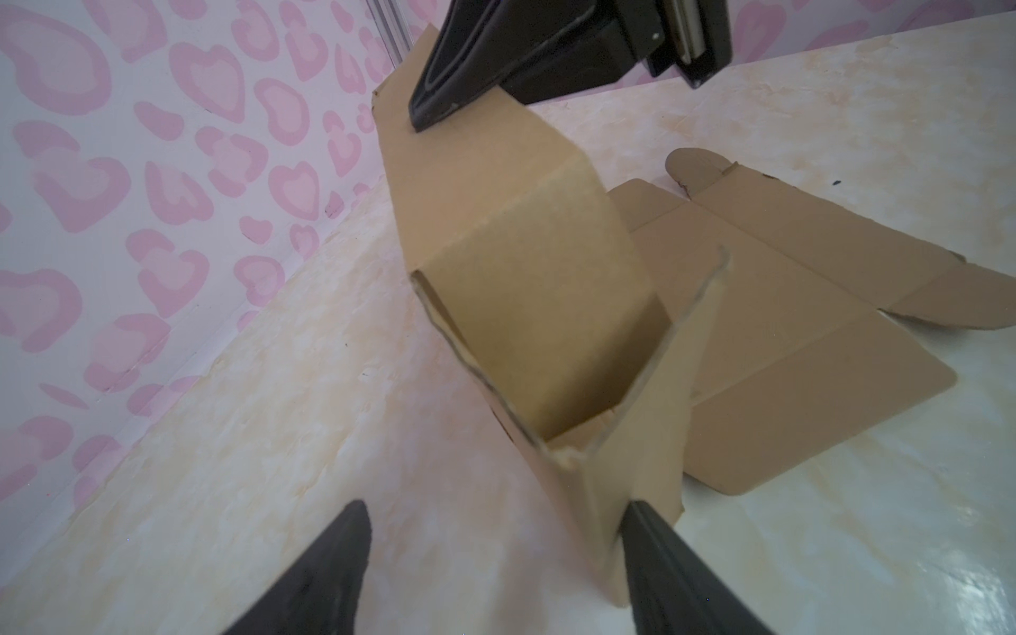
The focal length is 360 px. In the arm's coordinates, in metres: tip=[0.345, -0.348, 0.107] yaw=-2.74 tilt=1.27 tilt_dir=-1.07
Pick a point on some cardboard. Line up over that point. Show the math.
Cardboard: at (813, 366)
Where the gripper would land: (562, 596)
Gap right in the picture ≈ 0.140 m
Gap up in the picture ≈ 0.077 m
Picture right, in the arm's axes = (cos(yaw), sin(yaw)) = (cos(-2.74), sin(-2.74)) = (-0.920, -0.391)
Picture up, in the arm's axes = (-sin(yaw), cos(yaw)) = (0.391, -0.920)
Move = gap right × picture right + gap up × picture up = 0.140 × (-0.920, -0.391) + 0.077 × (0.391, -0.920) = (-0.099, -0.126) m
New position = tip + move = (0.345, -0.348) + (-0.099, -0.126) = (0.246, -0.474) m
Distance to move = √((-0.099)² + (-0.126)²) = 0.160 m
Already lined up (within 0.02 m)? 0.160 ≥ 0.02, so no
